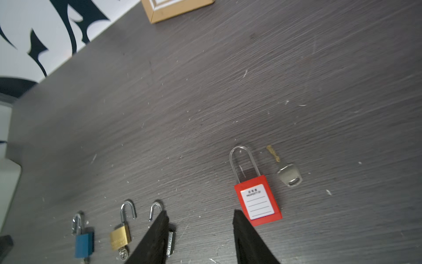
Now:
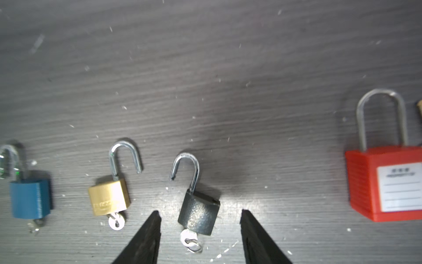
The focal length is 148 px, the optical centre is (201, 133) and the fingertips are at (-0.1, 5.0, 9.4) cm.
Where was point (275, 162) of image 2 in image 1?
[202, 198]
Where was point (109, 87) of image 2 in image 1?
[121, 172]
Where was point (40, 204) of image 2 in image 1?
[87, 247]
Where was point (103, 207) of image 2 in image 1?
[116, 244]
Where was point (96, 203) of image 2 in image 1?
[113, 242]
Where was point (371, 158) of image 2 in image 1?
[236, 186]
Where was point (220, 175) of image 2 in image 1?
[174, 213]
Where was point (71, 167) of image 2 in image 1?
[104, 222]
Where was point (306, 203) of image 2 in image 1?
[224, 224]
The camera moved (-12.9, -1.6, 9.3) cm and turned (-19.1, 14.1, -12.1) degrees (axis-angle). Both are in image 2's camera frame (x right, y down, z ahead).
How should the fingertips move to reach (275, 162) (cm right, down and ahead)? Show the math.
Same point in image 1: (202, 198)
Lens distortion: small
With the camera's turn undone = (202, 198) rotated by (19.1, -14.1, 12.1) degrees = (158, 141)
Disparity in x = 158 − 275 = -117 px
Pixels from centre = 158 − 201 = -43 px
Depth = (focal length × move right − pixels from centre × move ahead) / disparity = (148 × (-12.9) − (-43) × 9.3) / (-117) = (-1909.2 − (-399.9)) / (-117) = -1509.3 / (-117) = 12.9 cm
Right of the camera ≈ 6.5 cm
Down from the camera ≈ 2.3 cm
From the fingertips = (right, down, depth) − fingertips = (6.5, 2.3, 12.9) − (-0.1, 5.0, 9.4) = (6.6, -2.7, 3.5) cm
Between the fingers? no
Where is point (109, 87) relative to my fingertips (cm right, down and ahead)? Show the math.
Same point in image 1: (121, 172)
Lens distortion: small
With the camera's turn undone = (121, 172) rotated by (19.1, -14.1, 12.1) degrees = (65, 99)
Disparity in x = 65 − 109 = -44 px
Pixels from centre = 65 − 201 = -136 px
Depth = (focal length × move right − pixels from centre × move ahead) / disparity = (148 × (-12.9) − (-136) × 9.3) / (-44) = (-1909.2 − (-1264.8)) / (-44) = -644.4 / (-44) = 14.6 cm
Right of the camera ≈ -9.1 cm
Down from the camera ≈ -4.2 cm
From the fingertips = (right, down, depth) − fingertips = (-9.1, -4.2, 14.6) − (-0.1, 5.0, 9.4) = (-9.0, -9.2, 5.2) cm
Between the fingers? no
